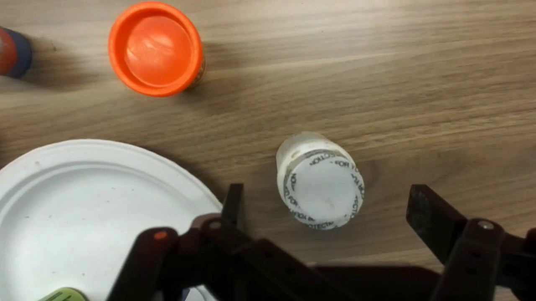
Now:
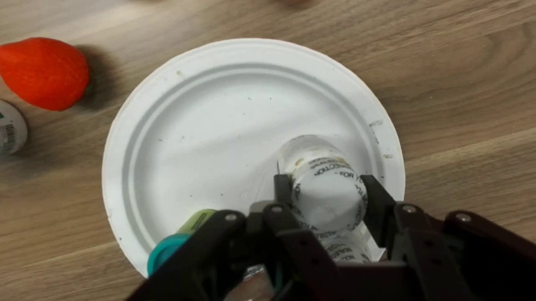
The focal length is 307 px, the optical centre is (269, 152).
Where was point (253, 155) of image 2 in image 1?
[120, 240]
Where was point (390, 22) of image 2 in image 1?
[252, 142]
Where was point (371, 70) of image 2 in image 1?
[235, 179]
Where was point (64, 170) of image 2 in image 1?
out of view
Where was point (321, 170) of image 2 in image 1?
moved
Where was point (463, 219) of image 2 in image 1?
on the gripper
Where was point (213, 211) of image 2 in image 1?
[74, 288]
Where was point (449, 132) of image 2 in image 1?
[306, 245]
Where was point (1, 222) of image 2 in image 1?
out of view
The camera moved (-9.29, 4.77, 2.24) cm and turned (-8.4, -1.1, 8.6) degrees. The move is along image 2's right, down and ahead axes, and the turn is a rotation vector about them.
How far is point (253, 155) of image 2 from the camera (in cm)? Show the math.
Same point in image 1: (120, 240)
Lens distortion: small
With the camera's turn undone = (120, 240) rotated by (8.4, 1.1, -8.6) degrees = (143, 212)
Disparity in x = 143 - 253 = -110 px
Pixels from centre = 143 - 269 = -126 px
Depth = (focal length · move right - pixels from centre · move ahead) / disparity = (307 · (-9.29) - (-126) · 2.24) / (-110) = (-2852.03 - (-282.24)) / (-110) = -2569.79 / (-110) = 23.4 cm
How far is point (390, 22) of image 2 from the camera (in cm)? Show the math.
Same point in image 1: (252, 142)
Lens distortion: small
With the camera's turn undone = (252, 142) rotated by (8.4, 1.1, -8.6) degrees = (253, 99)
Disparity in x = 253 - 390 = -137 px
Pixels from centre = 253 - 269 = -16 px
Depth = (focal length · move right - pixels from centre · move ahead) / disparity = (307 · (-9.29) - (-16) · 2.24) / (-137) = (-2852.03 - (-35.84)) / (-137) = -2816.19 / (-137) = 20.6 cm
